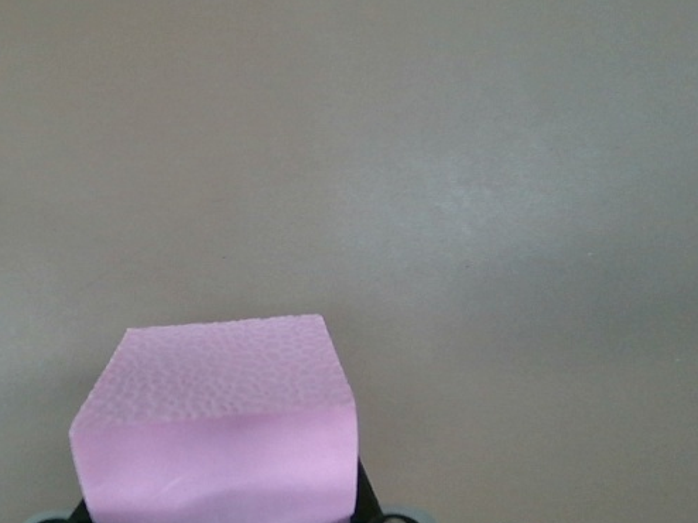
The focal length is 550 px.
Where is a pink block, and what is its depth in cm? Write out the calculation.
Position in the image: (215, 431)
Edge pixels: (75, 462), (356, 462)
Size in pixels = 356 - 75 = 281 px
True size ≈ 5.7 cm
Distance from the camera = focal length * true size / size in pixels = 550 * 5.7 / 281 = 11.2 cm
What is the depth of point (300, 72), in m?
0.371
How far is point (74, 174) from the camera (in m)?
0.388
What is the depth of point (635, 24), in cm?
34.9
